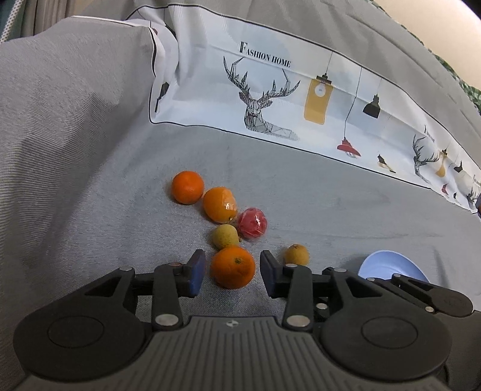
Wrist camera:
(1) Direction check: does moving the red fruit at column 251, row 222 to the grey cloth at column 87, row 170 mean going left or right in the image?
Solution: left
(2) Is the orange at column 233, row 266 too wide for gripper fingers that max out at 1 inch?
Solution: yes
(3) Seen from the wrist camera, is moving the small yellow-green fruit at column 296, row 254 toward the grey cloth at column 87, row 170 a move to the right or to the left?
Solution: left
